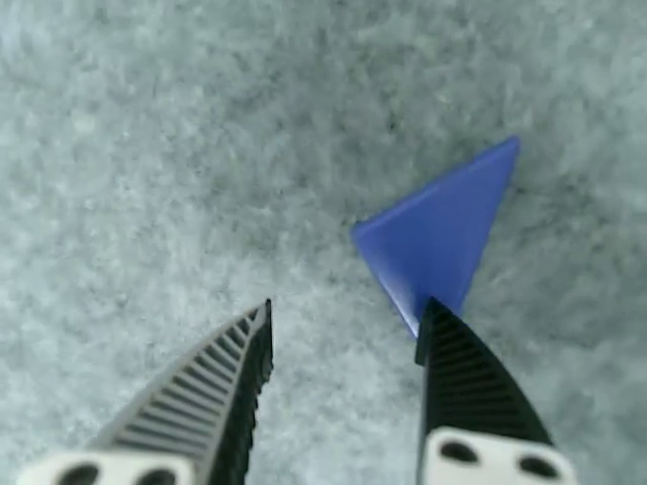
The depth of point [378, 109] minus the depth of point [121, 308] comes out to -1 inch.
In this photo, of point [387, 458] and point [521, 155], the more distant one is point [387, 458].
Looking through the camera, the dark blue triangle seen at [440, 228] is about 5 inches away.
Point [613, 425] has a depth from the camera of 6 inches.
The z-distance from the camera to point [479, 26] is 5 inches.
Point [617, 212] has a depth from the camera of 5 inches.
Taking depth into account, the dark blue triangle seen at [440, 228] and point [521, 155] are 1 inch apart.
